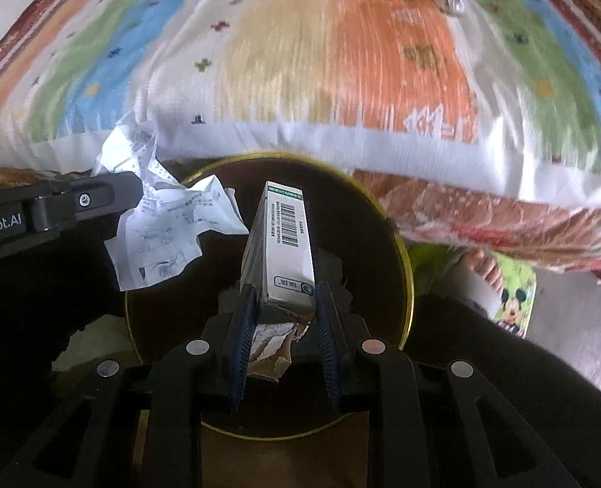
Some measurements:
am i right that the bed at pixel (334, 60) is further from camera than the small carton at pixel (287, 242)
a. Yes
b. No
a. Yes
Estimate the distance from the camera to the spot at pixel (350, 120).
a. 11.1 centimeters
b. 21.8 centimeters
b. 21.8 centimeters
From the camera, how far is the spot at pixel (271, 341)?
a. 6.0 centimeters
b. 25.5 centimeters
c. 2.9 centimeters
d. 12.4 centimeters
d. 12.4 centimeters
